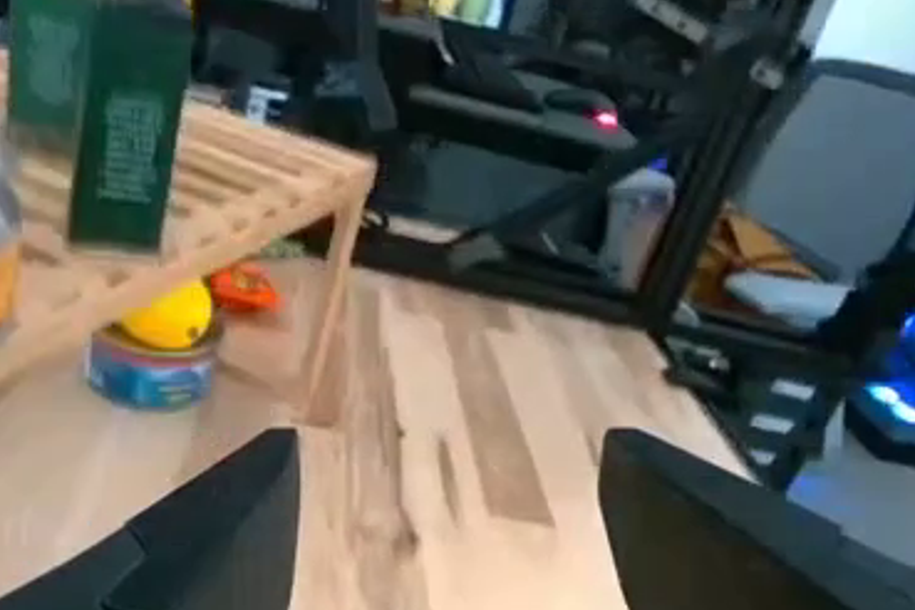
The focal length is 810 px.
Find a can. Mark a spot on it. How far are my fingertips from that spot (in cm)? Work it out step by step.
Where the fingertips would meet: pixel (430, 467), depth: about 11.0 cm
Can: pixel (142, 378), depth: about 48.1 cm
Ahead = object depth - fingertip depth = 48.1 - 11.0 = 37.1 cm
Right of the fingertips: about -13.8 cm
Down from the fingertips: about 1.2 cm
Total distance = sqrt(ahead^2 + right^2 + down^2) = sqrt(37.1^2 + (-13.8)^2 + 1.2^2) = 39.6 cm
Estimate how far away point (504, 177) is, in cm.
110.0
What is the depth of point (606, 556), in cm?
47.9
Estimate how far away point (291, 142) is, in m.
0.472
